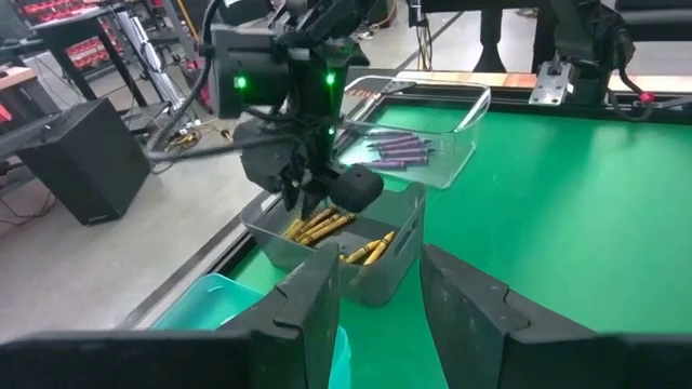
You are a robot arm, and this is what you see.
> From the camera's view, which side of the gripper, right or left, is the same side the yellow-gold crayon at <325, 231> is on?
Left
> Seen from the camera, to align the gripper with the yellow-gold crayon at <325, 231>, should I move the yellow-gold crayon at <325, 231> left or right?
Right
